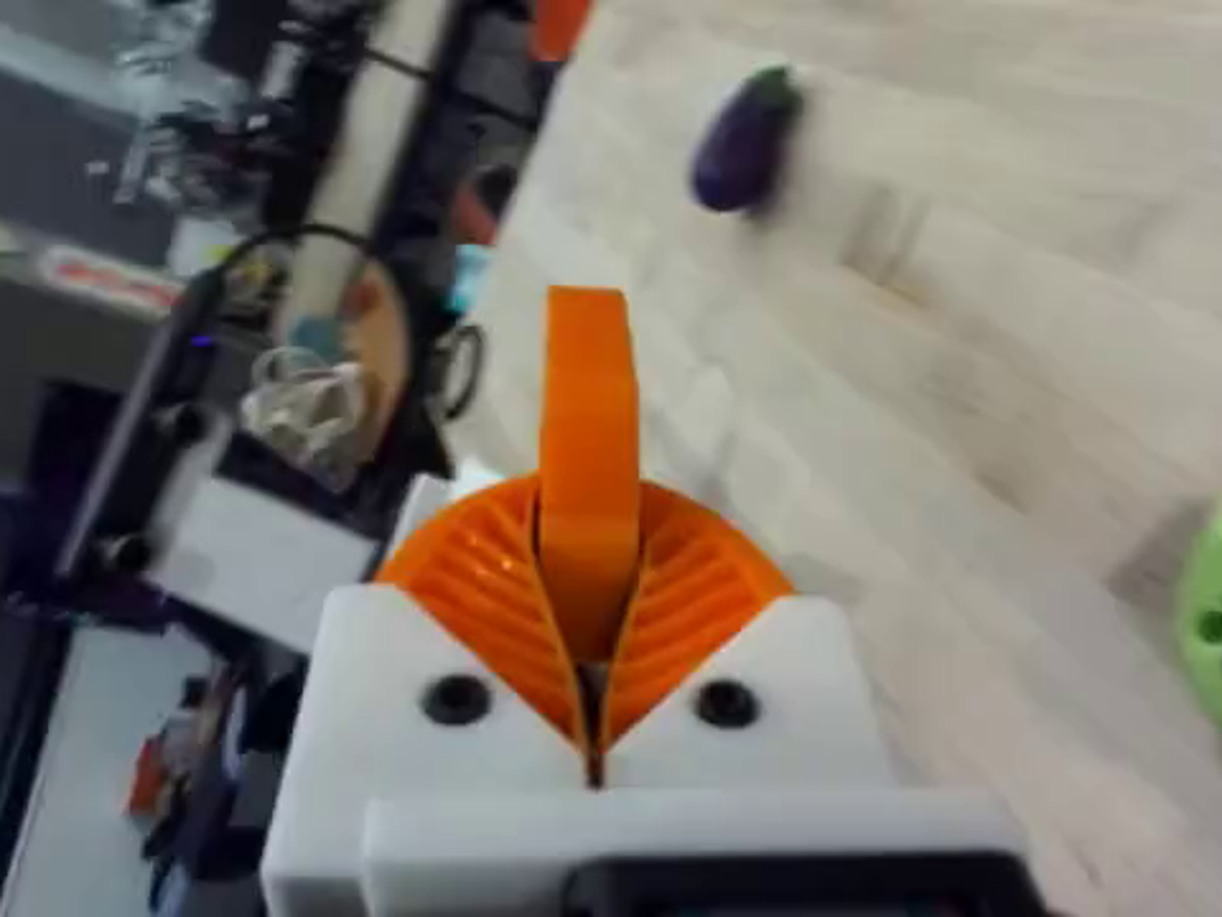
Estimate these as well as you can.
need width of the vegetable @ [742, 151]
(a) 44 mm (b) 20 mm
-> a
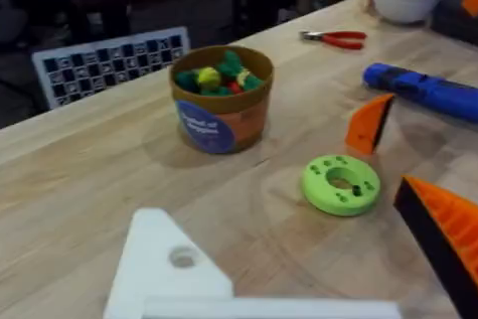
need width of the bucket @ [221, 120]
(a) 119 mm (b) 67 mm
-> a
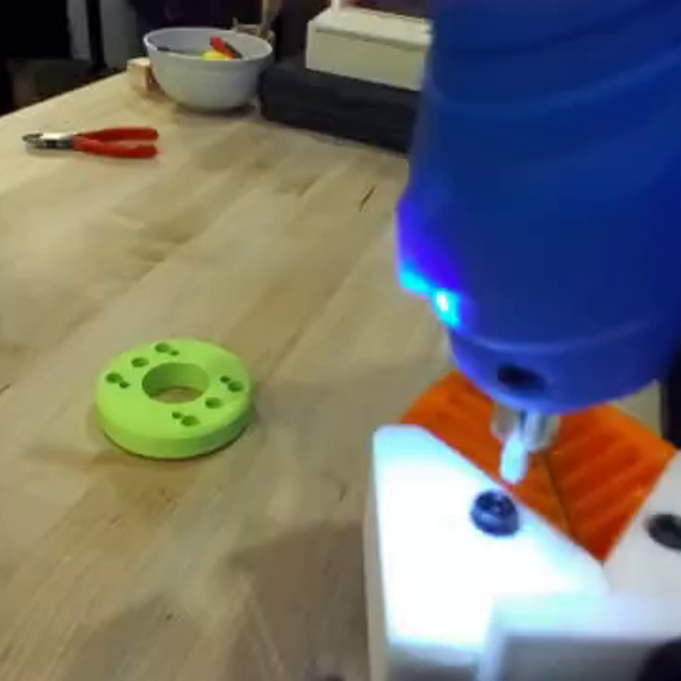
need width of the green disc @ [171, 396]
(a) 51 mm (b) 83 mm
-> b
